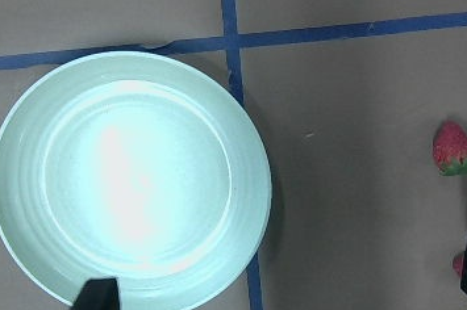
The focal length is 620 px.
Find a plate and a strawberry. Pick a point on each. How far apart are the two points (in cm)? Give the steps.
Plate: pixel (130, 166), depth ~ 45.1 cm
Strawberry: pixel (454, 149), depth ~ 44.0 cm
Offset in the image plane ~ 23.4 cm
Depth offset = 45.1 - 44.0 = 1.1 cm
Straight-line distance = sqrt(offset in the image plane**2 + depth offset**2) = sqrt(23.4**2 + 1.1**2) = 23.4 cm
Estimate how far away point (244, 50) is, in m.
0.440
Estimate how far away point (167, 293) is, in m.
0.467
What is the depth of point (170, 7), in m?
0.431
